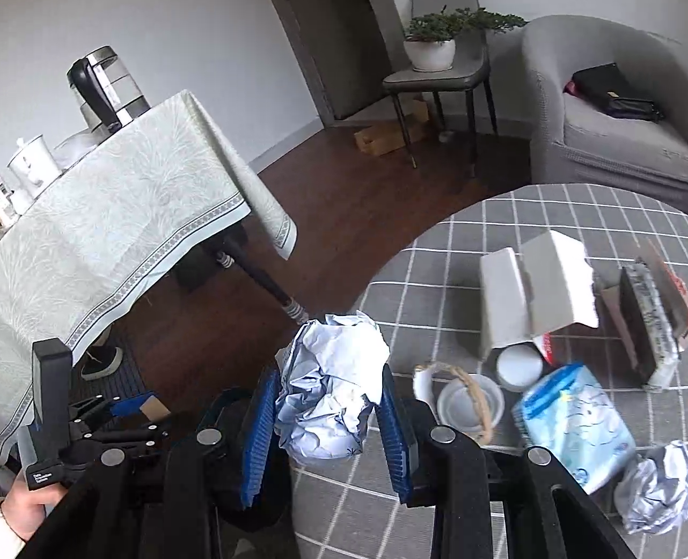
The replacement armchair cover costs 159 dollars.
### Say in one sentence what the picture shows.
The picture shows a gripper holding a crumpled ball of paper next to a cluttered round table in a room with a dark wooden floor.

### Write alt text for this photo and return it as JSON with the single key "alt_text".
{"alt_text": "A gripper with blue-lined jaws holding crumpled white paper beside a round table with a grey checked cloth"}

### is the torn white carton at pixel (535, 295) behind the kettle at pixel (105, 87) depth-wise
No.

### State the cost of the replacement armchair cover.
The replacement armchair cover costs 159 dollars.

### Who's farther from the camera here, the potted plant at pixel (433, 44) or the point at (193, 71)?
The point at (193, 71).

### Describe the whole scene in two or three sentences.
A gripper with blue-lined jaws holds a crumpled ball of white paper beside a round table covered with a grey checked cloth. On the table are an open white carton, a roll of tape, a blue and white plastic packet and more crumpled paper. Around it are a second table with a pale patterned cloth and a kettle, a potted plant on a chair, and a grey armchair on a dark wooden floor.

